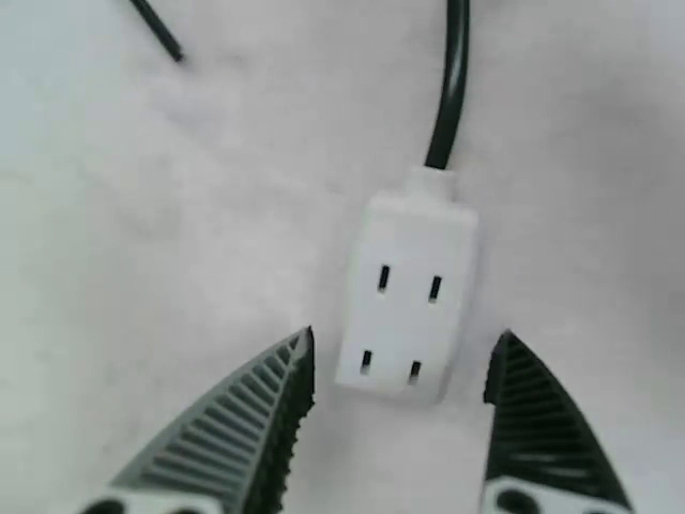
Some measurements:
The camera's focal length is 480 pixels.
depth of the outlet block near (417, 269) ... 0.114 m
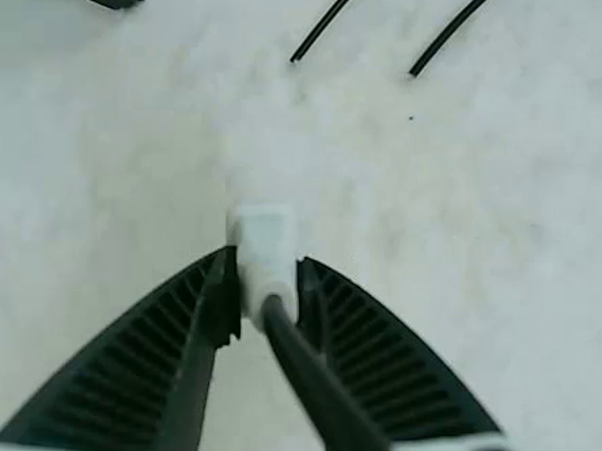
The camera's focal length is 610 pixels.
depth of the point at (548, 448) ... 0.173 m
